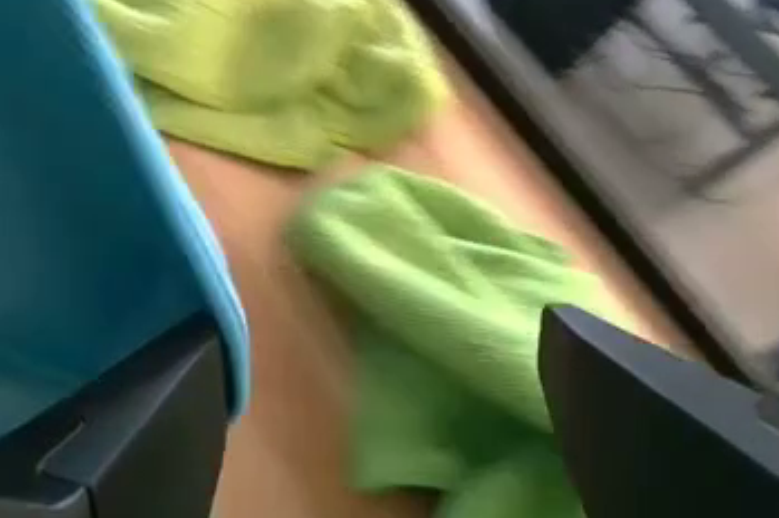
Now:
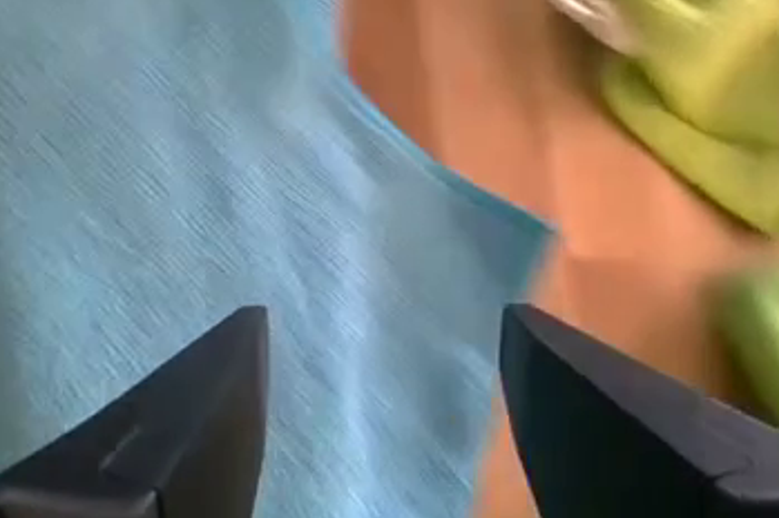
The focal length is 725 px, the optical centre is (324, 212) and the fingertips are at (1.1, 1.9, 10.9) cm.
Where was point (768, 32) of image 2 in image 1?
[243, 15]
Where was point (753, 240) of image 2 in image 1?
[298, 178]
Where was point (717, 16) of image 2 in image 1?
[188, 16]
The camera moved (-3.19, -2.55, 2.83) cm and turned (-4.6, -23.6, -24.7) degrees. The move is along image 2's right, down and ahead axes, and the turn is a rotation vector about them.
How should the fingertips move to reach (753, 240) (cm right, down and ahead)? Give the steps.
In image 1: (298, 178)
Lens distortion: small
Without the rotation = (298, 178) rotated by (4.6, 23.6, 24.7) degrees = (634, 175)
Parallax in x = 634 - 753 = -119 px
Pixels from centre = 634 - 324 = 310 px
Depth = (focal length × move right - pixels from centre × move ahead) / parallax = (725 × (-3.19) - 310 × 2.83) / (-119) = (-2312.75 - 877.3) / (-119) = -3190.05 / (-119) = 26.8 cm
Right of the camera = (x - centre x) × depth / focal length = (753 - 324) × 26.8 / 725 = 15.9 cm
Down from the camera = (y - centre y) × depth / focal length = (240 - 212) × 26.8 / 725 = 1.0 cm
From the fingertips = (right, down, depth) - fingertips = (15.9, 1.0, 26.8) - (1.1, 1.9, 10.9) = (14.8, -0.9, 15.9) cm
If I closed now, would that point be between the fingertips? no
